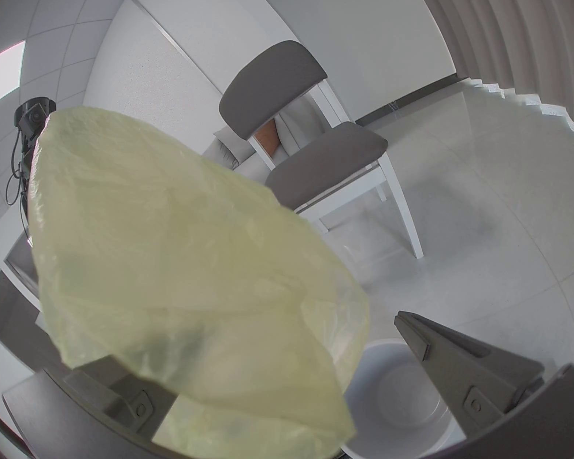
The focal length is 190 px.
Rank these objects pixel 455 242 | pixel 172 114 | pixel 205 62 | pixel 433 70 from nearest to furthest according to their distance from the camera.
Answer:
pixel 455 242, pixel 433 70, pixel 205 62, pixel 172 114

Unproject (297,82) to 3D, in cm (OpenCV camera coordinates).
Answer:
(2.6, -49.4, 53.7)

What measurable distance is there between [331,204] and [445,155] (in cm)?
80.8

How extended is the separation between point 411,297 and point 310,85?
770 millimetres

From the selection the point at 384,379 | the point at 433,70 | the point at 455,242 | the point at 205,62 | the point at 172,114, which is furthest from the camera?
the point at 172,114

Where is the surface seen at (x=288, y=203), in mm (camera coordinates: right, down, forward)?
(4, -59, 429)

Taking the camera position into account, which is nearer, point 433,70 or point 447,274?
point 447,274

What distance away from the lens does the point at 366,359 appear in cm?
33.3

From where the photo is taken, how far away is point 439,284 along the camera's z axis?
0.461 m

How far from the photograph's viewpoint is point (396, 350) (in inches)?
11.15

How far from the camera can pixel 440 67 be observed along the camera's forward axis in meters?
0.984

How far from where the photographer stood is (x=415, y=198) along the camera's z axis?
0.718 metres

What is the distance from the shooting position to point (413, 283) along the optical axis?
1.717 feet

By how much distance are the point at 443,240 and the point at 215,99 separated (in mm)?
2224

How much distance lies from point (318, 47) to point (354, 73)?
15.12 inches

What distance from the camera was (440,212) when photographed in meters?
0.592

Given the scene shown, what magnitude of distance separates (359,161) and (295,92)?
1.329 feet

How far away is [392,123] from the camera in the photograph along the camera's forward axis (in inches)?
50.76

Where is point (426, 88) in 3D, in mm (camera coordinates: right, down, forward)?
(1236, -1270, 1170)

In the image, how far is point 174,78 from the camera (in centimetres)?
156.2

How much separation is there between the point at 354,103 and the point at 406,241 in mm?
1465

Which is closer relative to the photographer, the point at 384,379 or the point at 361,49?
the point at 384,379

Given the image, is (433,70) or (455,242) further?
(433,70)
